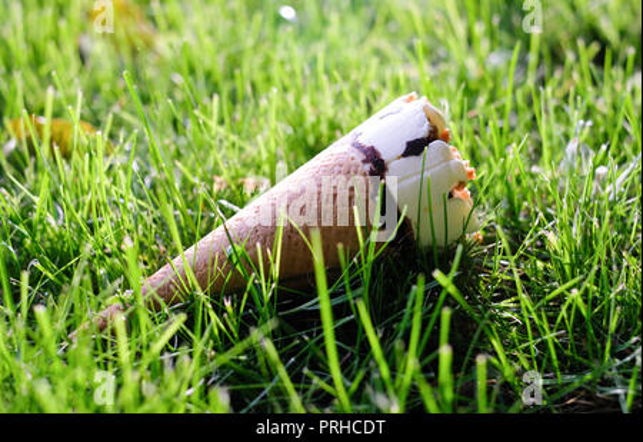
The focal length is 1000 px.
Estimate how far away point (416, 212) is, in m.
0.366
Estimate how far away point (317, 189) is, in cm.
37.0
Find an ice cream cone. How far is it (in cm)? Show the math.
Position in the image: (333, 202)
Edge pixels: (99, 316), (456, 150)
Size in the image = √((456 - 99)² + (316 - 150)²) = 394 px
True size ≈ 14.5 cm
Depth = focal length × true size / size in the image = 1000 × 14.5 / 394 = 36.8 cm
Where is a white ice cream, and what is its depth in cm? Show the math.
Position in the image: (422, 170)
Edge pixels: (390, 103), (456, 238)
Size in the image = √((456 - 390)² + (238 - 103)²) = 150 px
True size ≈ 5.5 cm
Depth = focal length × true size / size in the image = 1000 × 5.5 / 150 = 36.7 cm
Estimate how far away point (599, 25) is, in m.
0.588
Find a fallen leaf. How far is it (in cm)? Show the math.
Position in the image: (56, 132)
Edge pixels: (9, 128), (110, 143)
Size in the image = √((110 - 9)² + (143 - 128)²) = 102 px
True size ≈ 5.0 cm
Depth = focal length × true size / size in the image = 1000 × 5.0 / 102 = 49.0 cm
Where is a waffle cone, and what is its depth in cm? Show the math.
Position in the image: (266, 228)
Edge pixels: (155, 302), (366, 179)
Size in the image = √((366 - 155)² + (302 - 179)²) = 244 px
True size ≈ 9.0 cm
Depth = focal length × true size / size in the image = 1000 × 9.0 / 244 = 36.9 cm
